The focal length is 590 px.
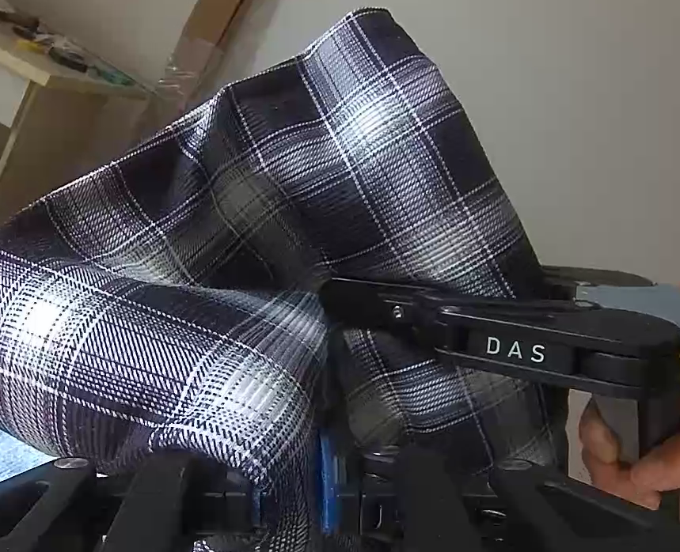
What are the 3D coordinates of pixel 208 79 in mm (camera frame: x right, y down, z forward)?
(-293, -447, 1274)

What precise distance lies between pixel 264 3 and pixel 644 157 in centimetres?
93.7

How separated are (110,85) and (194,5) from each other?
27.8 centimetres

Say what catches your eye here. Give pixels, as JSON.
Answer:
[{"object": "plaid garment", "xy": [211, 255]}]

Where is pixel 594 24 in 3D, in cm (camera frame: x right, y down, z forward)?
(58.6, -56.6, 117.5)

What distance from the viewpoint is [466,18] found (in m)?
1.211

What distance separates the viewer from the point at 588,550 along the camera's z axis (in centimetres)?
6.6

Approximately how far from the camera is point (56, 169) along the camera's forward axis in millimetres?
1146

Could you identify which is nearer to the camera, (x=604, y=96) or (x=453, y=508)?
(x=453, y=508)

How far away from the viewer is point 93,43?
1.268 meters

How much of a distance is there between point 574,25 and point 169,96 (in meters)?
0.926

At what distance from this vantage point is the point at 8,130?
0.970m

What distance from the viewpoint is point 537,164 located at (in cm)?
125.3

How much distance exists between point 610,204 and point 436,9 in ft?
1.916

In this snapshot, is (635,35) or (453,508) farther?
(635,35)

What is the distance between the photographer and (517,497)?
8.4 cm

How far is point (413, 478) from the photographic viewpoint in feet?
0.303
